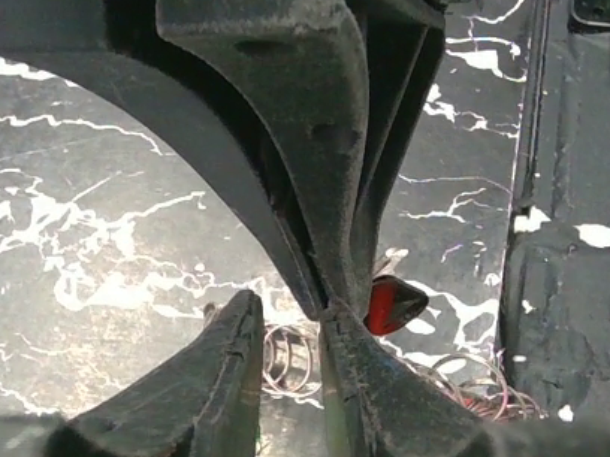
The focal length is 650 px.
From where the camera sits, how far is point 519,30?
1.232 feet

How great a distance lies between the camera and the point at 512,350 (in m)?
0.29

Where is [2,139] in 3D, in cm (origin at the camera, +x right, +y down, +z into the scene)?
(-17.7, -5.2, 37.4)

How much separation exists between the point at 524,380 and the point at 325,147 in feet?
0.70

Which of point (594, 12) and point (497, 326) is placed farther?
point (594, 12)

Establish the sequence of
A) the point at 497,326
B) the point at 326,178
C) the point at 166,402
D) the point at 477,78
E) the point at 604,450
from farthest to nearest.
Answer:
the point at 477,78
the point at 497,326
the point at 326,178
the point at 166,402
the point at 604,450

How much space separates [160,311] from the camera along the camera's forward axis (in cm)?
31.5

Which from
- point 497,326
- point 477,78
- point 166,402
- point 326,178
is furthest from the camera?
point 477,78

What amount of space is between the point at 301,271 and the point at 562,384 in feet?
0.60

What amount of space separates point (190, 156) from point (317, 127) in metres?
0.03

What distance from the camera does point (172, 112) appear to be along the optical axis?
0.348 feet

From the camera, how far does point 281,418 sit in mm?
286

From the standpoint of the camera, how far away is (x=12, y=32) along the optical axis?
81 millimetres

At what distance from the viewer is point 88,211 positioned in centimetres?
34.6

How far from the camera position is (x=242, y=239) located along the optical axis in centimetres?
32.9

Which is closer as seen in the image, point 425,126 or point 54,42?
point 54,42

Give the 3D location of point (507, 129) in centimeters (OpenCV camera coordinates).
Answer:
(10.8, -5.3, 34.5)

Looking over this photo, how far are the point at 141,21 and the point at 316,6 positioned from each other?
27 millimetres

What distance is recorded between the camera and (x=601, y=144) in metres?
0.34

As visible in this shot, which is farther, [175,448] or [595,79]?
[595,79]

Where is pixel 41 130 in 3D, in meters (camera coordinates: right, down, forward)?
(-0.154, -0.057, 0.375)

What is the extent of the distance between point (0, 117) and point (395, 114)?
317 mm

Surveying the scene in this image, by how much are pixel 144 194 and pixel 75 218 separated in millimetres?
39
